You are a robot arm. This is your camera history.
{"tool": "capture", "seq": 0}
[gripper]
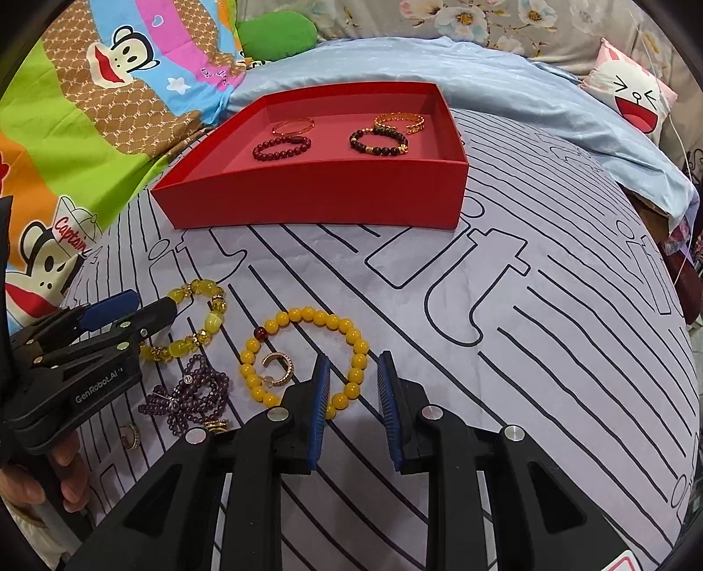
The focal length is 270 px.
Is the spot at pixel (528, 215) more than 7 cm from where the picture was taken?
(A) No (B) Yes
(B)
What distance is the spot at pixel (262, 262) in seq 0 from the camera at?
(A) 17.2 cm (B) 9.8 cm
(A)
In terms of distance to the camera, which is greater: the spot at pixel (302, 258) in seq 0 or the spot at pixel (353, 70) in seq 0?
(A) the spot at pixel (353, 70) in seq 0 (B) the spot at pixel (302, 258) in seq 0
(A)
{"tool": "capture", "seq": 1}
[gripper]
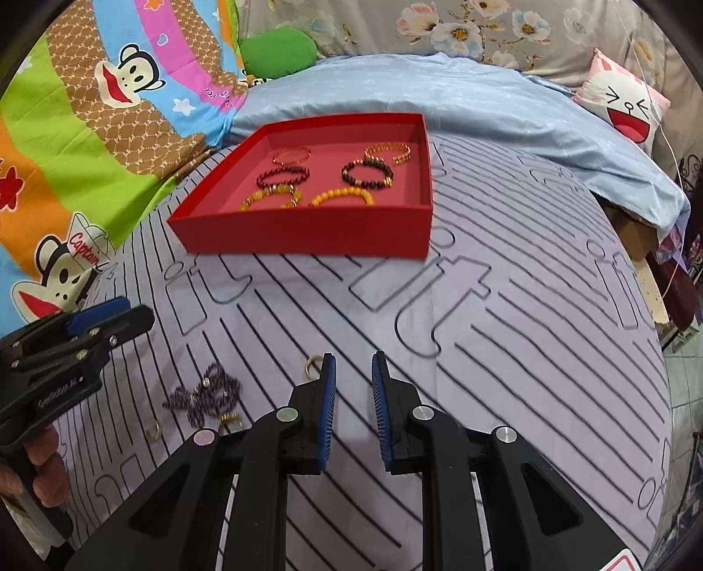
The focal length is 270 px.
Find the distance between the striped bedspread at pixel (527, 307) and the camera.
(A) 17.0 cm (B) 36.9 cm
(A)
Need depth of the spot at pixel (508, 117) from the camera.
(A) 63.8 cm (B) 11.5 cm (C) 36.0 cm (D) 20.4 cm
(C)
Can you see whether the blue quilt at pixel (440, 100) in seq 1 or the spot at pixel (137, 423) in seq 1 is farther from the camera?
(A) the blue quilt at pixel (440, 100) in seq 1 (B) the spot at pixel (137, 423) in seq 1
(A)
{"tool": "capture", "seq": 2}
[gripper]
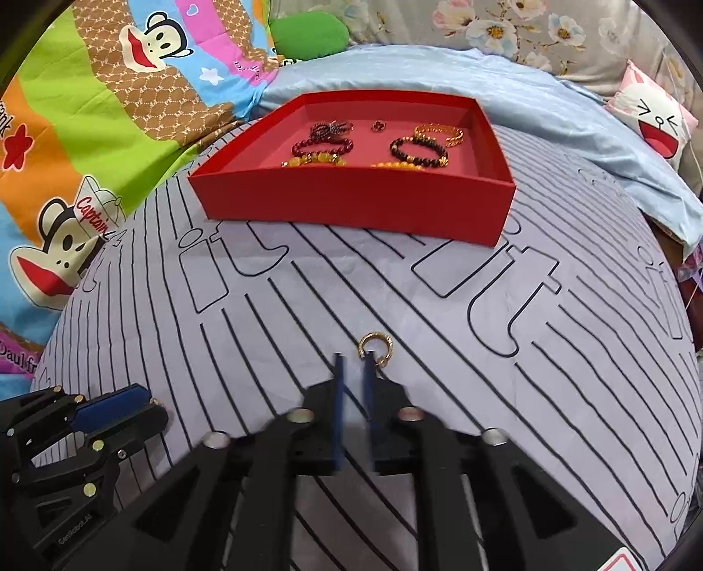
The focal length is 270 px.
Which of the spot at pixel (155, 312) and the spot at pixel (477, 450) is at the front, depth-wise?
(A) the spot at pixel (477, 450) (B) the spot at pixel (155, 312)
(A)
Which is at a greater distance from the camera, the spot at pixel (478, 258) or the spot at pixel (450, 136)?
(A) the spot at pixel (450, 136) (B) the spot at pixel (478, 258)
(A)
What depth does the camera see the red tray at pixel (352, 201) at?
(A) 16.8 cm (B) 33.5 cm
(A)
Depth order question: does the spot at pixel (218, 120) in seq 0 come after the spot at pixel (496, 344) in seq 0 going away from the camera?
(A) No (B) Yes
(B)
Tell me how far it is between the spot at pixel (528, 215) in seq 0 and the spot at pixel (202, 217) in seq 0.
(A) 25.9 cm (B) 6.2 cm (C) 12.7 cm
(A)
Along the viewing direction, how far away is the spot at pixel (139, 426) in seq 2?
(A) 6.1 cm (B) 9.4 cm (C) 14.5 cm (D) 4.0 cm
(B)
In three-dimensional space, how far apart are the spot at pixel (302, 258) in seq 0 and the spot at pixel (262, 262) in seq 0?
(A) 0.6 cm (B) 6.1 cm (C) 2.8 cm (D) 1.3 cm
(C)
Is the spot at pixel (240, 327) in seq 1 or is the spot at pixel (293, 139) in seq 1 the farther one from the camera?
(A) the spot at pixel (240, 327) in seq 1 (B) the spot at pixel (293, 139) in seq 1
(B)
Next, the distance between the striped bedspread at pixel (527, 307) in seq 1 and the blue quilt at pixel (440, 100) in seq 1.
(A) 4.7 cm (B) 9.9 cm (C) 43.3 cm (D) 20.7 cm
(C)
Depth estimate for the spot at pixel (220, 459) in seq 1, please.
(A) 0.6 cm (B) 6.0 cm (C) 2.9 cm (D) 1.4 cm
(B)
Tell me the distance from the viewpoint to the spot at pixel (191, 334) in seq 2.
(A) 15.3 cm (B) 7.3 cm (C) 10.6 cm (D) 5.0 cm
(A)
